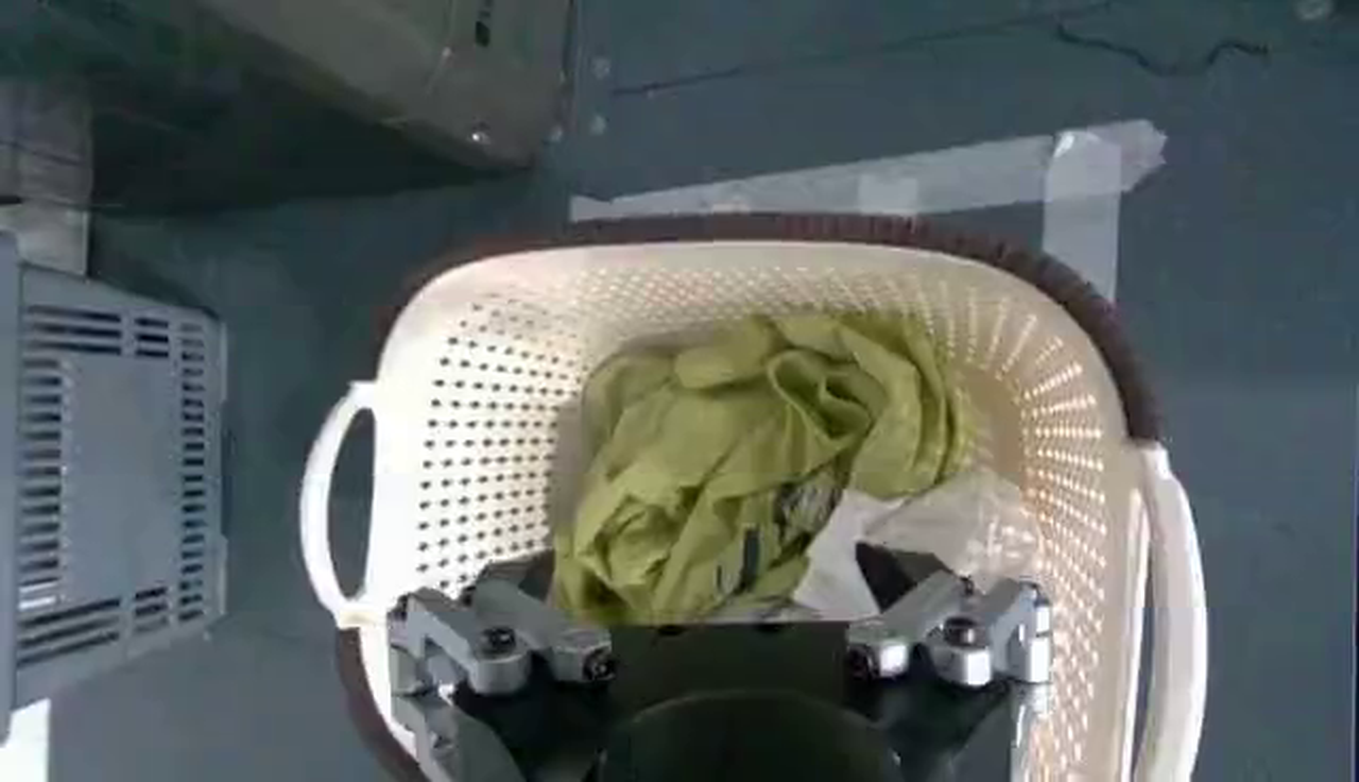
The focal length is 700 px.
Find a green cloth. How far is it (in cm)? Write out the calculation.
Position in the image: (752, 417)
Endpoints: (712, 340), (783, 593)
Apparent span = √((783 − 712)² + (593 − 340)²) = 263 px
Physical span ≈ 13.3 cm
Distance = focal length × physical span ÷ apparent span = 700 × 13.3 ÷ 263 = 35.4 cm
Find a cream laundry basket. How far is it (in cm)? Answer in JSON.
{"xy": [506, 330], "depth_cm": 37.7}
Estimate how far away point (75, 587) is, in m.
0.499
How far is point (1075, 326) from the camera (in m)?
0.216
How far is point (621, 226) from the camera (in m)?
0.275
